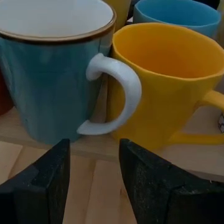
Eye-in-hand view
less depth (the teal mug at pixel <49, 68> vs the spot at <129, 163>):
The spot at <129, 163>.
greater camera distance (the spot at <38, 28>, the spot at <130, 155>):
The spot at <38, 28>.
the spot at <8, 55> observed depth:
12 centimetres.
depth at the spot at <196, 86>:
14 centimetres.
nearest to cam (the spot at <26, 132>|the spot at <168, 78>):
The spot at <168, 78>.
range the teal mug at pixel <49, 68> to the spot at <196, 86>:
10 centimetres.
